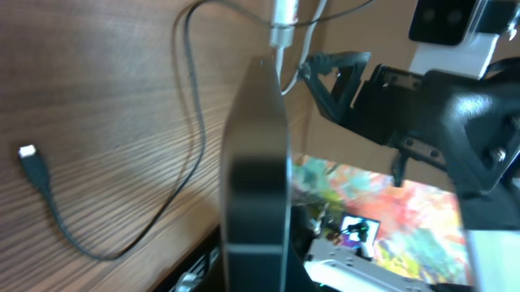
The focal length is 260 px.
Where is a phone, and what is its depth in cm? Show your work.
Position in the image: (257, 171)
Opposite edges: (220, 175), (290, 173)
Apparent size = √((290 − 220)² + (175 − 173)²) = 70 px
Physical size ≈ 1.4 cm
Depth = focal length × physical size / apparent size = 260 × 1.4 / 70 = 5.2 cm
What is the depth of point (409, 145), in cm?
21.1
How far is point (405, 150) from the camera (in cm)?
21.4
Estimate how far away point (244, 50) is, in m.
0.410
